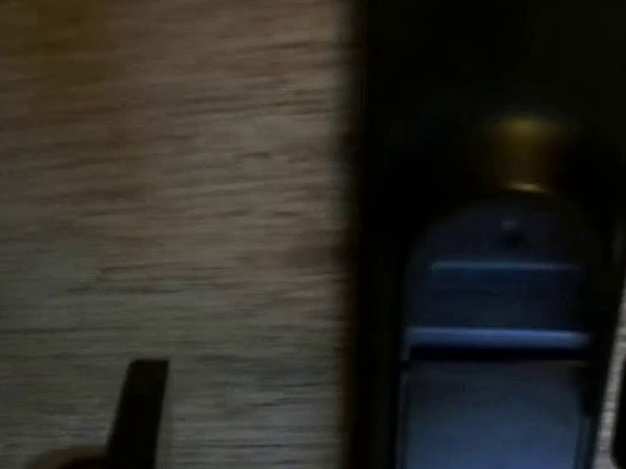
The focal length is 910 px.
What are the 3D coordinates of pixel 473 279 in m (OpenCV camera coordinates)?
(0.027, 0.008, 0.157)

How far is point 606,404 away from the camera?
18.7 centimetres

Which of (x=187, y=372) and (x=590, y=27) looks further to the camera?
(x=187, y=372)

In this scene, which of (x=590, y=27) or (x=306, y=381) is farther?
(x=306, y=381)

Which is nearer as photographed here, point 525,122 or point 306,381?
point 525,122

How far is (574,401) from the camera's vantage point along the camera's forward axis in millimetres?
166

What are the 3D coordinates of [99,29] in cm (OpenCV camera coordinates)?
(-3.8, -3.7, 16.2)

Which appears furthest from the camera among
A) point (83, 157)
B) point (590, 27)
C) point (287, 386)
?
point (287, 386)

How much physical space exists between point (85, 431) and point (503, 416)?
0.297ft

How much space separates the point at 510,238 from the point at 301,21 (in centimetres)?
5.2

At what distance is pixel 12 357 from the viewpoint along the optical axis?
0.189 meters

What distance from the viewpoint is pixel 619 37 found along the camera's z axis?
14.8 centimetres

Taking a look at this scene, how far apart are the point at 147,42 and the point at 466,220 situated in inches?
2.54

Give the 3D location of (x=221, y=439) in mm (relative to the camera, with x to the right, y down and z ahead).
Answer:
(-20, 45, 197)

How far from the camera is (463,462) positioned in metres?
0.172

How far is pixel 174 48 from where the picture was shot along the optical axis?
0.163m

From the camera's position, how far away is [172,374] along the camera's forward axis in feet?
0.625

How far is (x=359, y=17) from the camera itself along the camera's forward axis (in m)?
0.161

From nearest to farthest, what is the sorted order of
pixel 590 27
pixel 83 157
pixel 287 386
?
pixel 590 27 → pixel 83 157 → pixel 287 386

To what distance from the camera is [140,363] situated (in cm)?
14.9

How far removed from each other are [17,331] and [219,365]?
0.043m

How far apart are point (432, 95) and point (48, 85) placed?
70mm

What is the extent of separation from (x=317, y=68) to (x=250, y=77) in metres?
0.012
